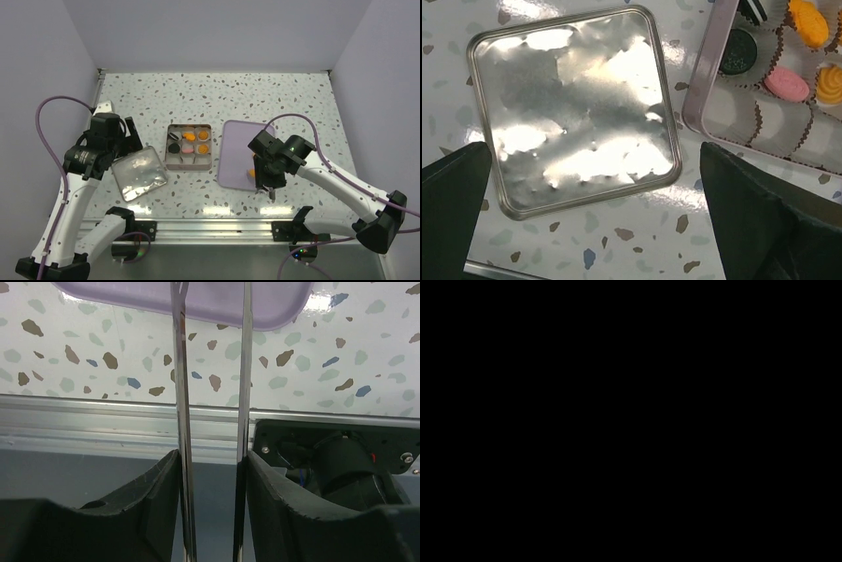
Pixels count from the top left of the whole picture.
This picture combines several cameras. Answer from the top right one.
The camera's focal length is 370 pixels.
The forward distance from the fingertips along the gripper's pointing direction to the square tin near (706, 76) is 15.3 centimetres.
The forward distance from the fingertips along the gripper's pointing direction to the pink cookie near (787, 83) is 15.7 centimetres.
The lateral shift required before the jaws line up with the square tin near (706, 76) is 9.5 centimetres to the right.
